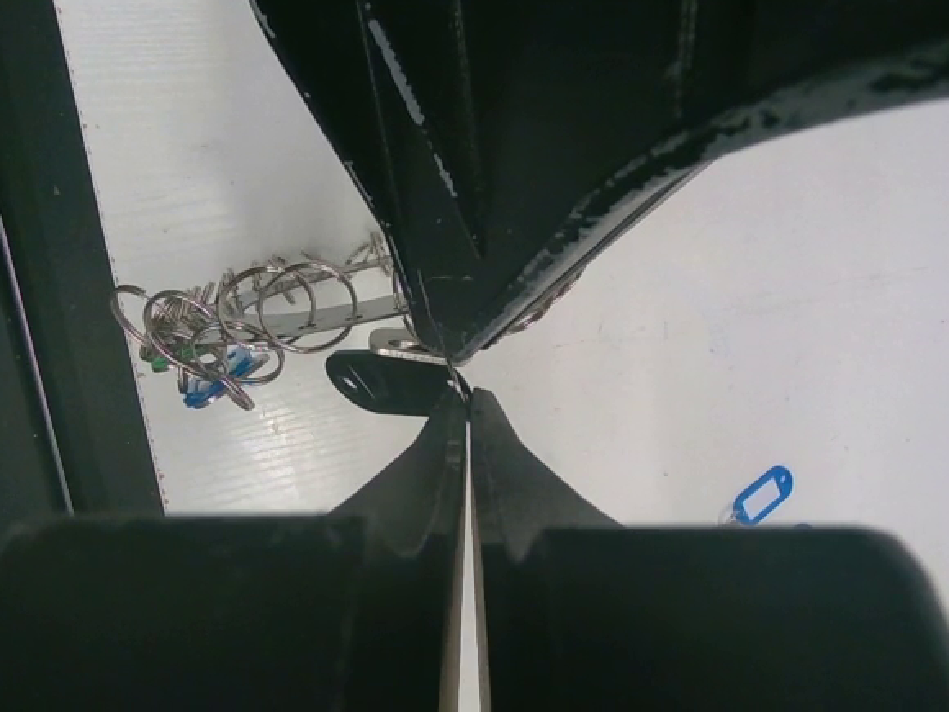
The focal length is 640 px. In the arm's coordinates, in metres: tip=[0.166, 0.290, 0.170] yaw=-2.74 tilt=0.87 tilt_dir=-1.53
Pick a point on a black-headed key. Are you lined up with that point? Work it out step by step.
Black-headed key: pixel (377, 383)
Spot straight below the gripper: (342, 338)
Error right in the picture ~ -0.015 m, after correcting for the viewing angle (in raw pixels, the point is right of the landing spot)
Error up in the picture ~ 0.001 m
Picture right, in the arm's axes = (cos(yaw), sin(yaw)) = (cos(-2.74), sin(-2.74)) = (-0.920, -0.391)
Picture up, in the arm's axes = (-sin(yaw), cos(yaw)) = (0.391, -0.920)
Move = error right * picture right + error up * picture up = -0.015 * (-0.920, -0.391) + 0.001 * (0.391, -0.920) = (0.014, 0.005) m
Target = tip + move = (0.166, 0.290) + (0.014, 0.005) = (0.180, 0.295) m
Distance to move = sqrt(0.014**2 + 0.005**2) = 0.015 m
Lined up (within 0.02 m)? 0.015 < 0.02, so yes
